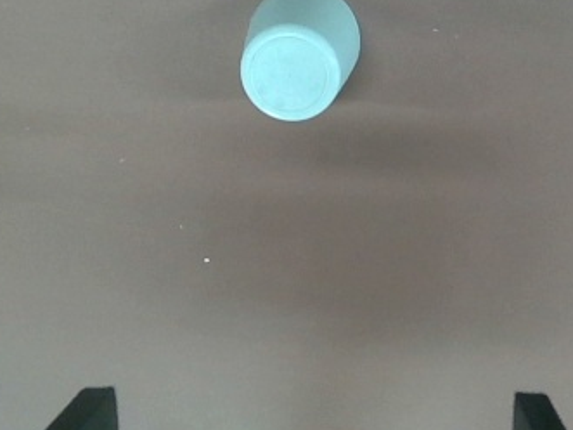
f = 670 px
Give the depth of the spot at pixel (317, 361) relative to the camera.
I'd say 22.6 inches.
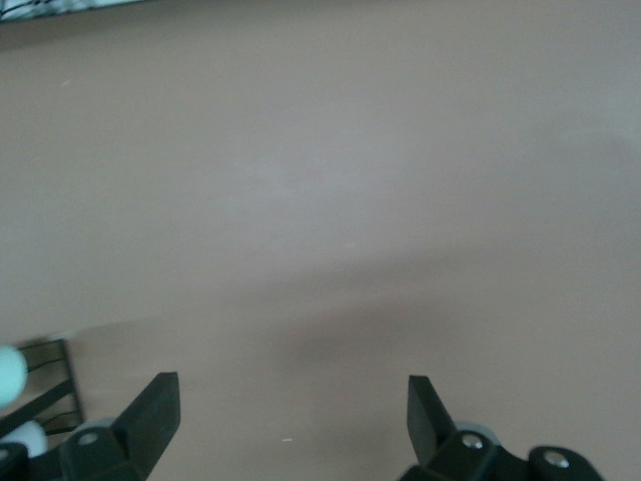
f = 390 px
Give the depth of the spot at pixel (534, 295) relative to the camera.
I'd say 21.9 inches.
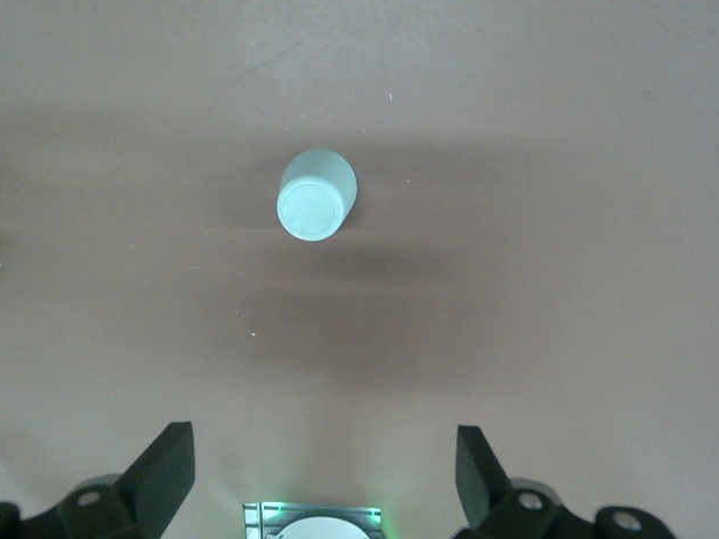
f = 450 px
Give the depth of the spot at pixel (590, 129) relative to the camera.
I'd say 16.6 inches.
